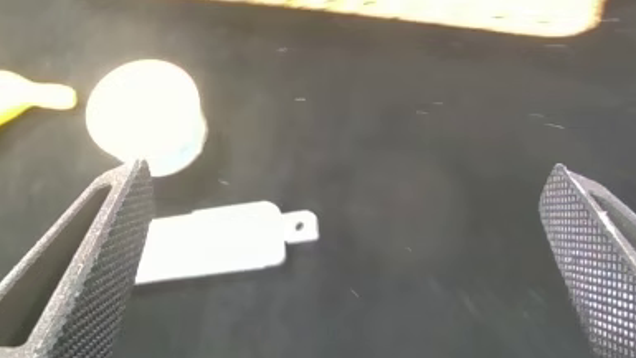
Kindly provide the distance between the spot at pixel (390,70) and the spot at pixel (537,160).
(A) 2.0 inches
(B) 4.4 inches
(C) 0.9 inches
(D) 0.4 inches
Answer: (B) 4.4 inches
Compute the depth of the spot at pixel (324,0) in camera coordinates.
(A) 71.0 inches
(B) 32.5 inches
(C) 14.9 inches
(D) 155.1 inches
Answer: (C) 14.9 inches
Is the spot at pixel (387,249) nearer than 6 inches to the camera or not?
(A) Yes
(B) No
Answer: (B) No
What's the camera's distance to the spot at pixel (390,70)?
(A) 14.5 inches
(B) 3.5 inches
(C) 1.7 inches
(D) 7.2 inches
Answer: (A) 14.5 inches
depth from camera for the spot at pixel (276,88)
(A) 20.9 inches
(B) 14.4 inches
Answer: (B) 14.4 inches
